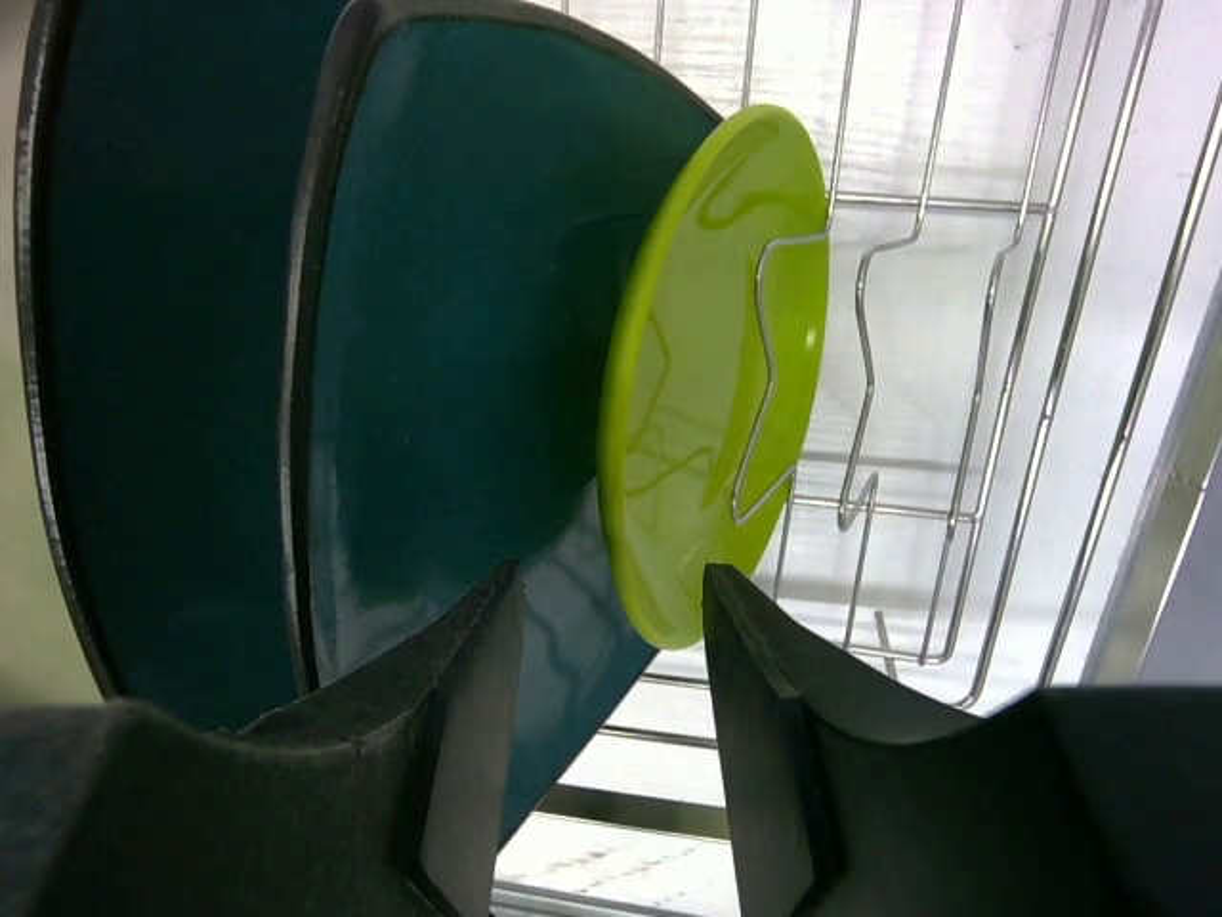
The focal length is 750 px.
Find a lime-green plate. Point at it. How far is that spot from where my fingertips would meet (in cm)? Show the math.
Where the fingertips would meet: pixel (610, 582), depth ≈ 14.9 cm
Lime-green plate: pixel (715, 363), depth ≈ 20.0 cm
Forward = object depth - fingertip depth = 20.0 - 14.9 = 5.1 cm
Right of the fingertips ≈ 2.7 cm
Down from the fingertips ≈ -5.0 cm
Total distance = sqrt(forward^2 + right^2 + down^2) = sqrt(5.1^2 + 2.7^2 + (-5.0)^2) = 7.6 cm
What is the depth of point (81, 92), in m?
0.10
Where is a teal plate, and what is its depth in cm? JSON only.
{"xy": [459, 384], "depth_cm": 13.6}
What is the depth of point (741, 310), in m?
0.20
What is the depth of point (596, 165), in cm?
15.7
